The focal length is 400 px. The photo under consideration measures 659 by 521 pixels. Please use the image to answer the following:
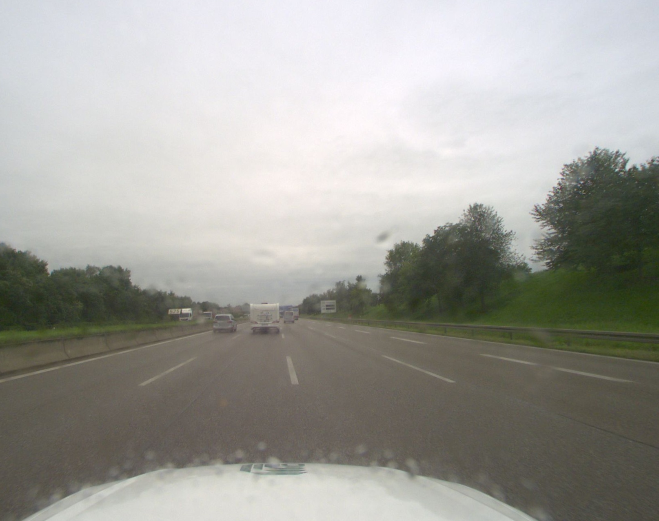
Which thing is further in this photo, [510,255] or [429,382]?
[510,255]

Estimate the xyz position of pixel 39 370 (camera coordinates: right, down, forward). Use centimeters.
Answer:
(-831, 305, 991)

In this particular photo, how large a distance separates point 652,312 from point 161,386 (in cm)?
2959

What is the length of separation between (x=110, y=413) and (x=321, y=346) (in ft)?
44.4

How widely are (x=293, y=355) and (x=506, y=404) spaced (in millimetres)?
8927

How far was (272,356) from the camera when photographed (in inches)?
558

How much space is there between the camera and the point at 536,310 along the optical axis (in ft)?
128

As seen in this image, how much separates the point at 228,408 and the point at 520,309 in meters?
40.6

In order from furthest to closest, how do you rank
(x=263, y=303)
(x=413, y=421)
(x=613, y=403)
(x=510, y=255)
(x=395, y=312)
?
1. (x=395, y=312)
2. (x=510, y=255)
3. (x=263, y=303)
4. (x=613, y=403)
5. (x=413, y=421)

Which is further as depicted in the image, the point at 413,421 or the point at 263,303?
the point at 263,303

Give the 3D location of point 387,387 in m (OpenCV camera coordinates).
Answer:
(1.14, 2.61, 8.22)

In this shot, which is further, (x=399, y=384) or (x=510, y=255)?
(x=510, y=255)

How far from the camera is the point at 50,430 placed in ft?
14.9

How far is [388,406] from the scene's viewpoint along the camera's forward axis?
637 centimetres

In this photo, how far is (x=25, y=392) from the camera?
6.89 m

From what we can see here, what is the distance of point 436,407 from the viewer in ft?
21.3

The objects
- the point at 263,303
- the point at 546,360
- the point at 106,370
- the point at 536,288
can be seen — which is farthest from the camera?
the point at 536,288

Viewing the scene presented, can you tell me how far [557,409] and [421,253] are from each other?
190 feet

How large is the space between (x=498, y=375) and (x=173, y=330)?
22.8 meters

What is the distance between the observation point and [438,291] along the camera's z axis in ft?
191

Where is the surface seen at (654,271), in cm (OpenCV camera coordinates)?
(2309, 109, 3299)

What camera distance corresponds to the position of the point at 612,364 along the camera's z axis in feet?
39.9

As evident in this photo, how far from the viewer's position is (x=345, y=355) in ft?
48.2
